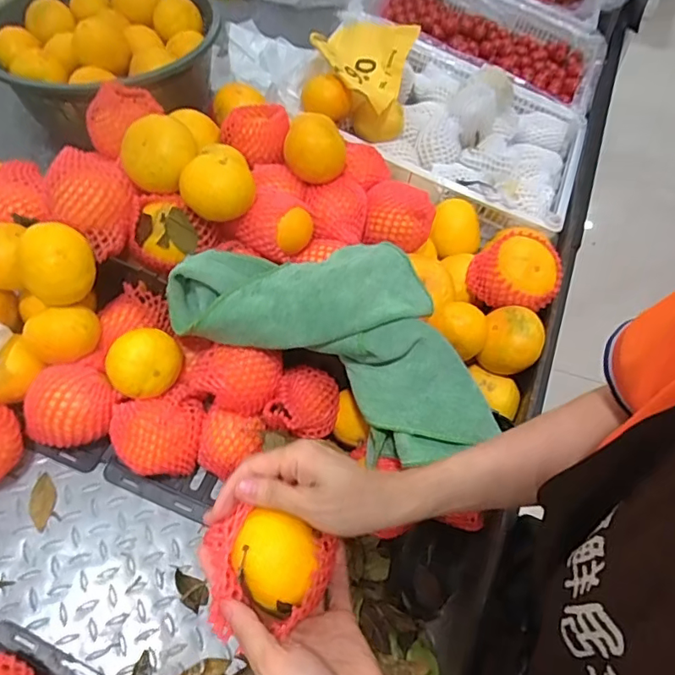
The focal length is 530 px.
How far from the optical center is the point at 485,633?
41.3 cm

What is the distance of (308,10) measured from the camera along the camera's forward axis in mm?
965

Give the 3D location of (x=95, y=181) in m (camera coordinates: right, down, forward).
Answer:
(-0.229, -0.147, 0.496)

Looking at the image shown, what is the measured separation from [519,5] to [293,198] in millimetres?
818

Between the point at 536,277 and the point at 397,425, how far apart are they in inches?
9.98

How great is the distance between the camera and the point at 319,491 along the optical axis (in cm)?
34.4

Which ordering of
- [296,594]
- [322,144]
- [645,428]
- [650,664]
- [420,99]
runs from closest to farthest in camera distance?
[650,664] < [645,428] < [296,594] < [322,144] < [420,99]

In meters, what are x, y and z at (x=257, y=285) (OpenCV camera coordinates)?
(-0.073, -0.047, 0.477)

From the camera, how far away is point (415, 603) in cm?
51.6

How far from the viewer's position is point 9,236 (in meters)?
0.493

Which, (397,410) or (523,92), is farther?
(523,92)

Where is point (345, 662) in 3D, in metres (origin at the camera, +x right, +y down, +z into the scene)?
(0.005, 0.200, 0.324)

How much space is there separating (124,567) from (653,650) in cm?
43.4

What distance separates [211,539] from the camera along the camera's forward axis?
0.355 metres

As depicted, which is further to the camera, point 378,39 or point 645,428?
point 378,39

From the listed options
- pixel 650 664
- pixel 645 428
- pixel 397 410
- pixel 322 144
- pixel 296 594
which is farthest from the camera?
pixel 322 144

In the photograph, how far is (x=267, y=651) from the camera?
11.88 inches

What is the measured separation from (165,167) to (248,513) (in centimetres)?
33.0

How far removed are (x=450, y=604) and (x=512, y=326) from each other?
28.6 centimetres

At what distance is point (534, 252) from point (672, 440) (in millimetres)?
394

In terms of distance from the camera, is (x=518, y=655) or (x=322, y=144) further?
(x=322, y=144)

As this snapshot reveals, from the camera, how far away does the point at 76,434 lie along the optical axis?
484mm

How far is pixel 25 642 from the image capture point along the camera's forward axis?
17.35 inches
